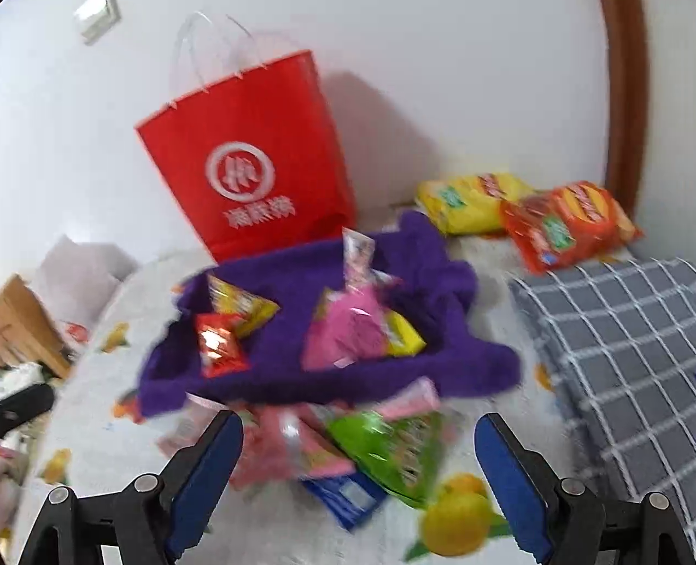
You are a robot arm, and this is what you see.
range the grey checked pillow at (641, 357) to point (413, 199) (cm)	42
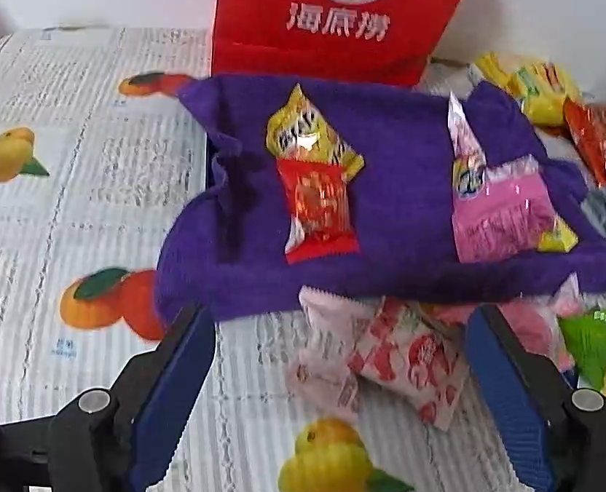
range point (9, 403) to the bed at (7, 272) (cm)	9
